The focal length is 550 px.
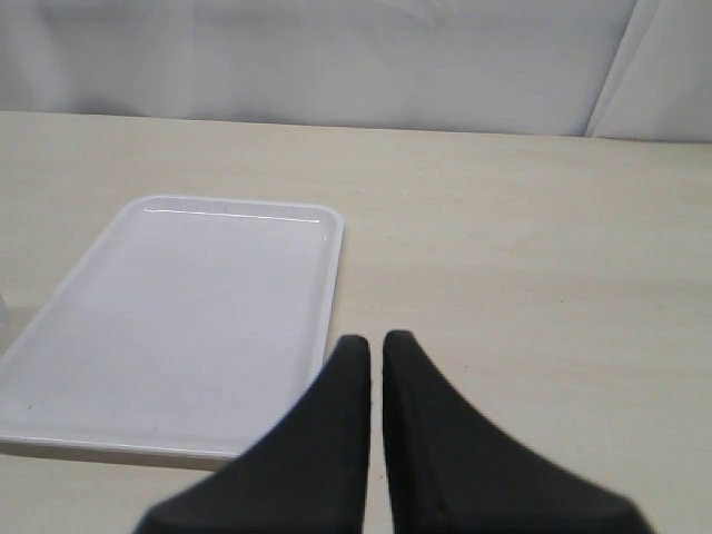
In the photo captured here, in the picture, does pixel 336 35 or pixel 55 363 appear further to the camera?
pixel 336 35

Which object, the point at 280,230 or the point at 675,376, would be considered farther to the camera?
the point at 280,230

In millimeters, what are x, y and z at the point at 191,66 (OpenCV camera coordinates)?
(-189, -208, 641)

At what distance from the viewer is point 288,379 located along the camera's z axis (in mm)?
343

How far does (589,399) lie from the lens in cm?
34.7

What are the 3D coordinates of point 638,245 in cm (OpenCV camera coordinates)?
(25.1, 0.0, 49.0)

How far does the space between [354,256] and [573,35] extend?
38.0 centimetres

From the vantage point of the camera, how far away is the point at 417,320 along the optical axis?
0.395 metres

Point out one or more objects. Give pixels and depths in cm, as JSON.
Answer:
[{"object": "tray", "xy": [179, 313], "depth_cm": 39.1}]

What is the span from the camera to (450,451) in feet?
0.226

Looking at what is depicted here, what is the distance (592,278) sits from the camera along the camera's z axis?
0.449 m

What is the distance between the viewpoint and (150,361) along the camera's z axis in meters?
0.352

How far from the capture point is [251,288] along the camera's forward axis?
41.7cm

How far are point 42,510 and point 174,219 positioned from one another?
26.5 centimetres

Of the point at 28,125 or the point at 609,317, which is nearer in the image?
the point at 609,317

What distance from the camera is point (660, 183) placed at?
589 mm

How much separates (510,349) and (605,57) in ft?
1.368

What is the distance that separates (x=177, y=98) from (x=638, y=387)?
0.566 metres
